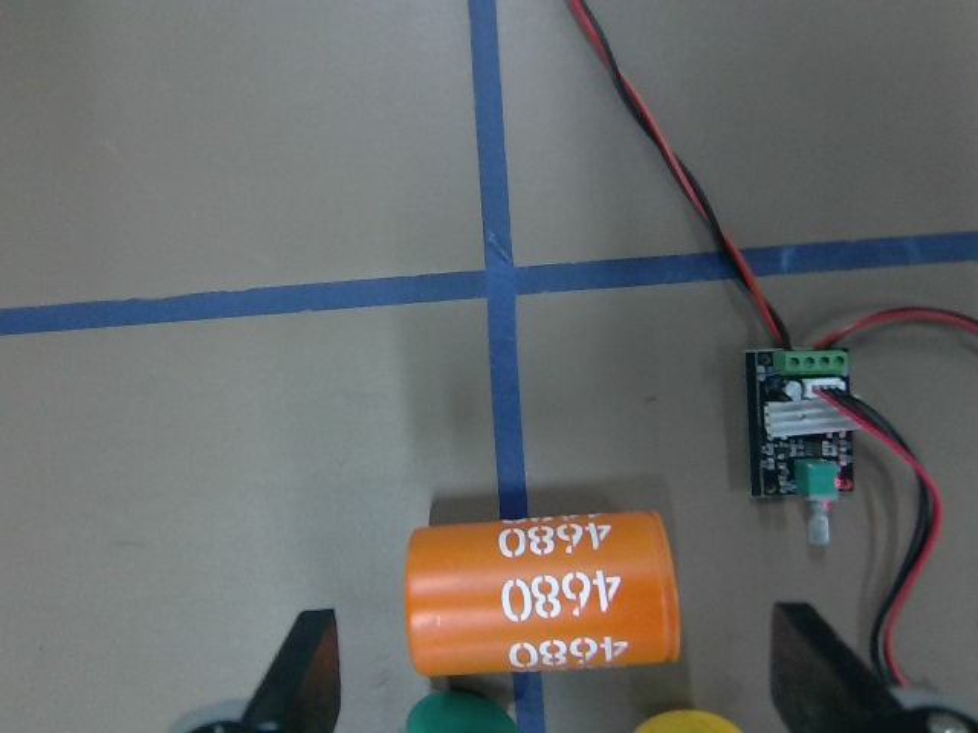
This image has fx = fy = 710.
Horizontal direction the small circuit board at (x=799, y=434) must be moved in the image to align with the gripper: left.
The plain orange cylinder at (x=572, y=591), compared to the small circuit board at (x=799, y=434), appears on the left side in the image.
In image terms, the vertical direction the plain orange cylinder at (x=572, y=591) must move to reach the small circuit board at (x=799, y=434) is up.
